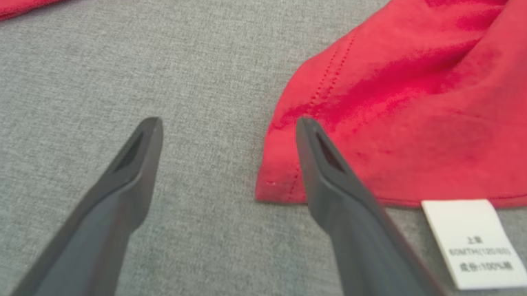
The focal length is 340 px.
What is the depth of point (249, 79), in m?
0.164
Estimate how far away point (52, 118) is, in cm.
15.2
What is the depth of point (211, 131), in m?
0.149
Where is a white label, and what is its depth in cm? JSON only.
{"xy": [474, 245], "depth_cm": 11.1}
